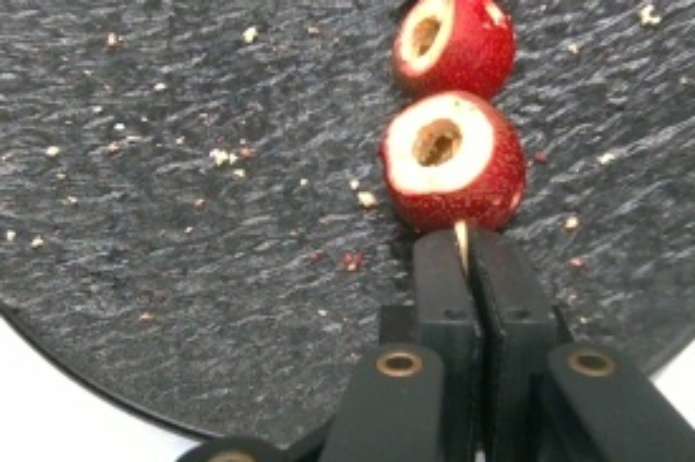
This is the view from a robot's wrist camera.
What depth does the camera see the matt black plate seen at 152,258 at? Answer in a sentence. It's 118 millimeters away.
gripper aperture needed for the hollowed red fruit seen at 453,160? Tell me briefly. 25 millimeters or so.
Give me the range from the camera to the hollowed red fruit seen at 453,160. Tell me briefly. Maybe 95 millimeters.
